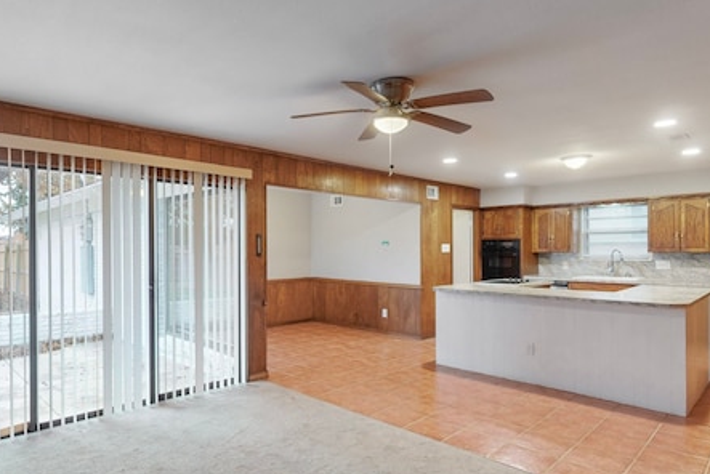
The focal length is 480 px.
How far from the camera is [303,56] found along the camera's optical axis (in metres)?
2.65

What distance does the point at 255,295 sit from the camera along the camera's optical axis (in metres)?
4.98

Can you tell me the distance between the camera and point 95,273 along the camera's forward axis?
4044 millimetres

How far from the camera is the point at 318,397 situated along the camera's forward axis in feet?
14.1

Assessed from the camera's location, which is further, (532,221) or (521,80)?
(532,221)

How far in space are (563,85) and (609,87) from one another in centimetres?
31

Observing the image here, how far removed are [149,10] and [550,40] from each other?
6.01 feet

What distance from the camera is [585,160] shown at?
5.08m

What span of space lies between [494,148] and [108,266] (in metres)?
3.59

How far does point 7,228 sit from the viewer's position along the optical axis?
3.63m

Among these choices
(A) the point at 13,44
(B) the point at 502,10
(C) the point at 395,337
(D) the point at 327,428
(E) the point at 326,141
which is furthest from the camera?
(C) the point at 395,337

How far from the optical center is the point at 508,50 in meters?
2.43

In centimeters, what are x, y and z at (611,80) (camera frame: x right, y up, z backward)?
(156, 95, -279)

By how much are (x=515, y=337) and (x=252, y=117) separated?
124 inches

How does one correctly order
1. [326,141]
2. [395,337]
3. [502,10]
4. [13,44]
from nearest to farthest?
1. [502,10]
2. [13,44]
3. [326,141]
4. [395,337]

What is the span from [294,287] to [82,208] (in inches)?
192

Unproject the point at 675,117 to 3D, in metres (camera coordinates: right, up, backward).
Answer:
(2.49, 0.93, -3.50)

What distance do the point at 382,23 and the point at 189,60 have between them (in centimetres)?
116

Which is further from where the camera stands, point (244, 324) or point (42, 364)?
point (244, 324)

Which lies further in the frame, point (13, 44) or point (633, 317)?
point (633, 317)

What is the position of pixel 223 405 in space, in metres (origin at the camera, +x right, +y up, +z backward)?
(-1.08, -1.42, -4.18)

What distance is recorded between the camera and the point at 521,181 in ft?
23.1

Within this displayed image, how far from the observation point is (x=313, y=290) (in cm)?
883
